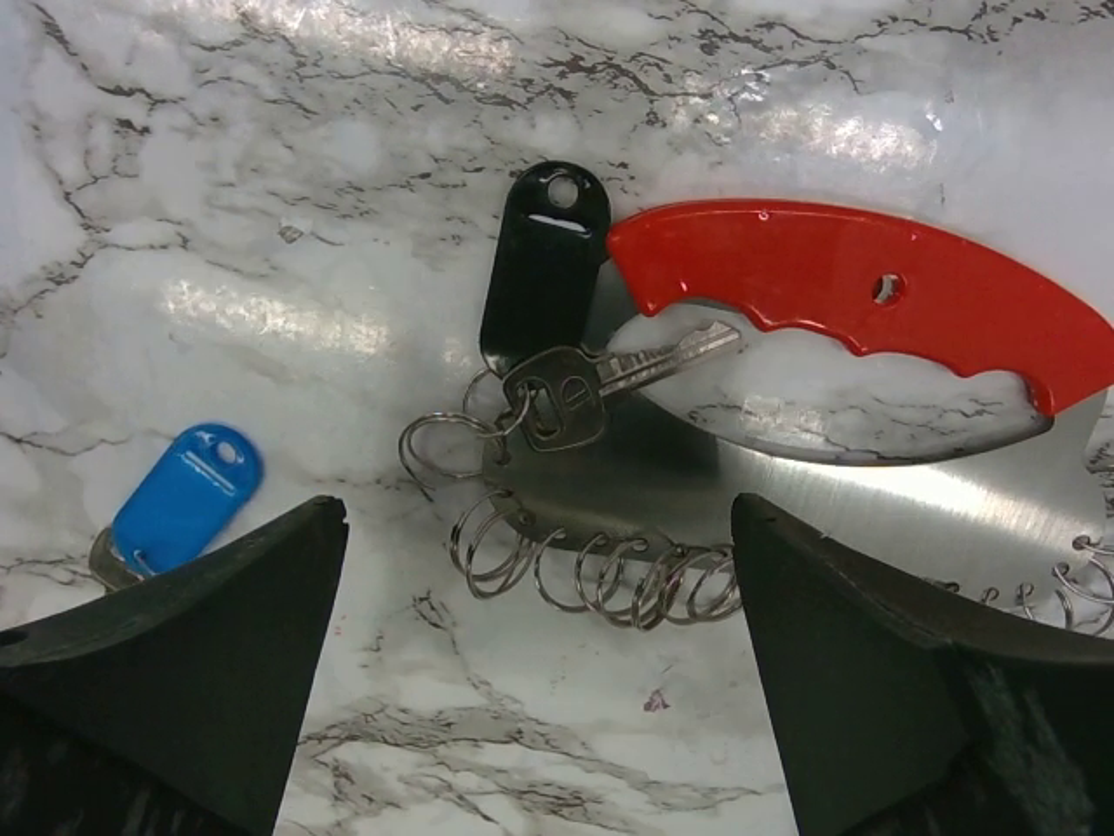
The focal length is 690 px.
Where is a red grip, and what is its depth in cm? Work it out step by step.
Location: (879, 283)
Edges: (851, 350), (884, 216)
Size in pixels = √((884 - 851)² + (350 - 216)²) = 138 px
True size ≈ 2.8 cm
Distance from the camera = focal length × true size / size in pixels = 690 × 2.8 / 138 = 14.0 cm
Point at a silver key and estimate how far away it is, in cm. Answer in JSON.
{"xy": [563, 387], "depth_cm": 15.8}
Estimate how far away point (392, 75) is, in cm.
13.6
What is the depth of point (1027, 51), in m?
0.13
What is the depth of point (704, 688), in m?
0.19
